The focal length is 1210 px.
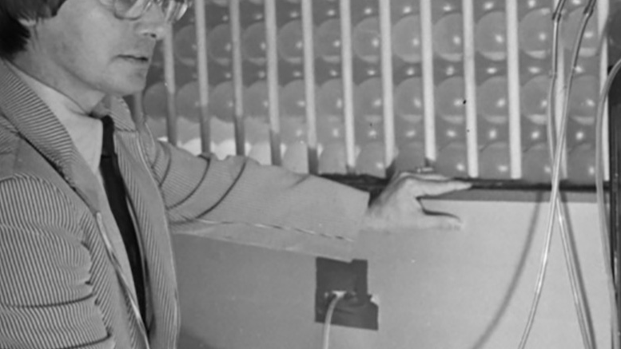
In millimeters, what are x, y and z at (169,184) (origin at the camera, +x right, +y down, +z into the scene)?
(-186, 14, 1606)

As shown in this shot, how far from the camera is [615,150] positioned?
51.5 inches

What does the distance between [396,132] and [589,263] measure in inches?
12.4

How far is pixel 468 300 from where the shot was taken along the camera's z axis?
155 cm

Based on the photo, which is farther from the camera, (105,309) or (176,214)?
(176,214)

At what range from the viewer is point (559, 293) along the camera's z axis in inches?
58.1

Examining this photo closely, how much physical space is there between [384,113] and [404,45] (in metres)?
0.09

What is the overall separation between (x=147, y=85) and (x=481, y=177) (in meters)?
0.54

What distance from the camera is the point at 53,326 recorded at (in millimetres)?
1187

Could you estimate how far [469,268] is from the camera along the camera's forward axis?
1543mm

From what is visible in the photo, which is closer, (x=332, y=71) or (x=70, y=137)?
(x=70, y=137)

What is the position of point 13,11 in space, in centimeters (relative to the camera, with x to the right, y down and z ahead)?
(-33, -18, 136)

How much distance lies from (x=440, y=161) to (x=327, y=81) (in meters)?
0.20

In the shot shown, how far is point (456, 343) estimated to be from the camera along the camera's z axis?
1559 mm

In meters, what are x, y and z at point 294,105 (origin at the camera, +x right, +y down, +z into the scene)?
(-0.02, -0.10, 1.67)

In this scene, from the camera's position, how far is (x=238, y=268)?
1.72 metres

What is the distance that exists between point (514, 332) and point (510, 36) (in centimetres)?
37

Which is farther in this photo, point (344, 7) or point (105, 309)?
point (344, 7)

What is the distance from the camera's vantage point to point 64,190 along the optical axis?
1261mm

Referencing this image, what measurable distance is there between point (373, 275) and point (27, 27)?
0.56 metres

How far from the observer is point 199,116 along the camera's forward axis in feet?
5.75
